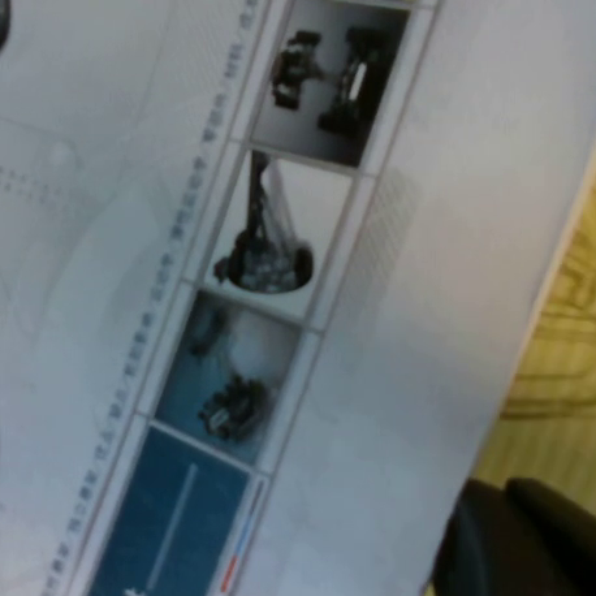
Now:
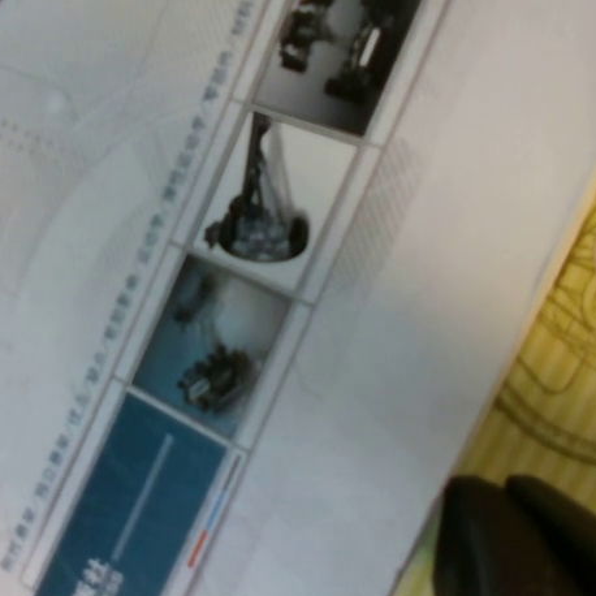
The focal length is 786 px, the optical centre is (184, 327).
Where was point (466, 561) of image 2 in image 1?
on the gripper
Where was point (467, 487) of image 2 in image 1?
on the gripper
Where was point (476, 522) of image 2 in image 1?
on the gripper
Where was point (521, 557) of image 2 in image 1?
on the gripper
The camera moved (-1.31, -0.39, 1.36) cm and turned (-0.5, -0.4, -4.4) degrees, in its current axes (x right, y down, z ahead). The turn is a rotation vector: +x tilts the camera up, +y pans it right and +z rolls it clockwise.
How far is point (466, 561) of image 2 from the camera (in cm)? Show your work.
Match in image 1: it moves with the camera, so can't triangulate
Estimated depth ~ 10.2 cm
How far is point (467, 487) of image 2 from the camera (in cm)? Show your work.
Match in image 1: it moves with the camera, so can't triangulate
Estimated depth ~ 11.2 cm
